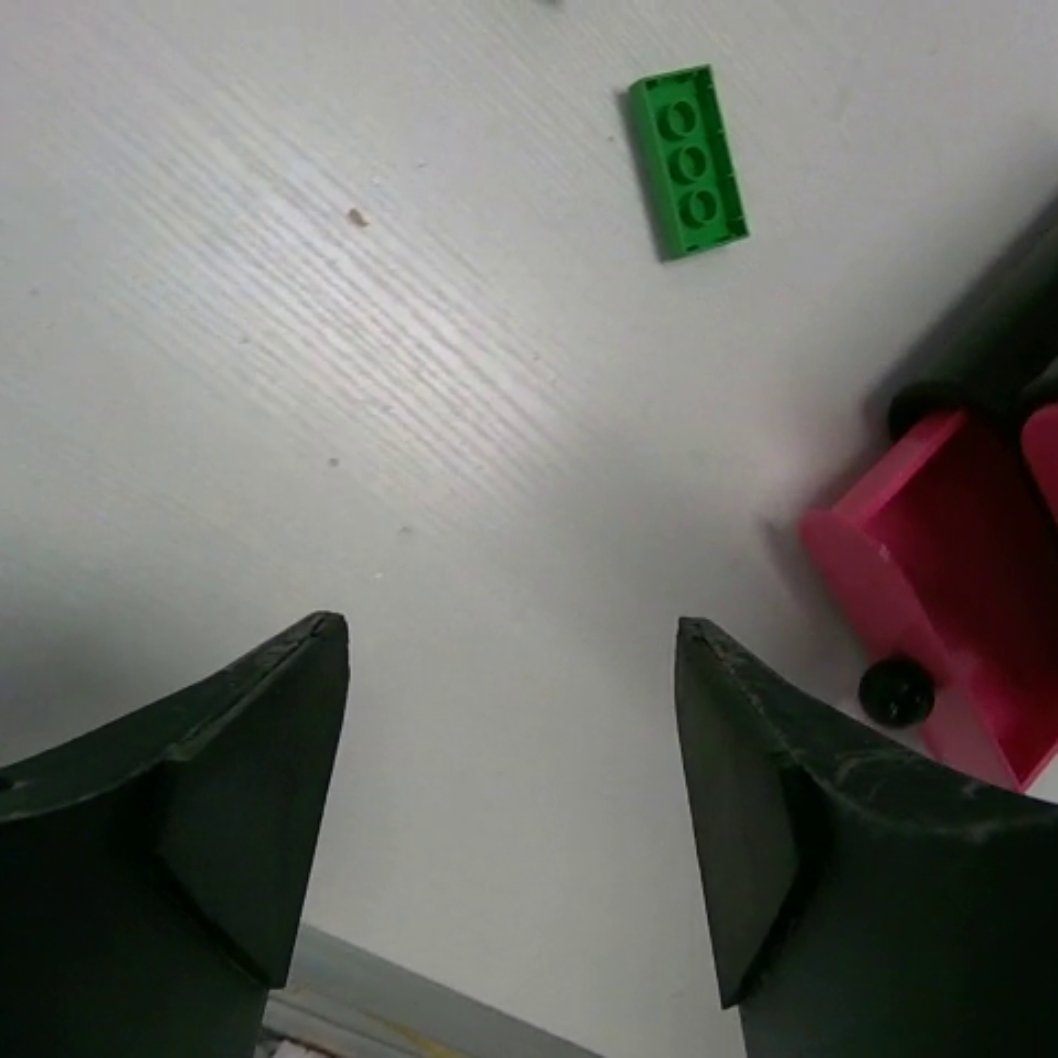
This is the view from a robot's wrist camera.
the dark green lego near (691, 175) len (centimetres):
6.4
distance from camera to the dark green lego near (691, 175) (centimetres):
32.4
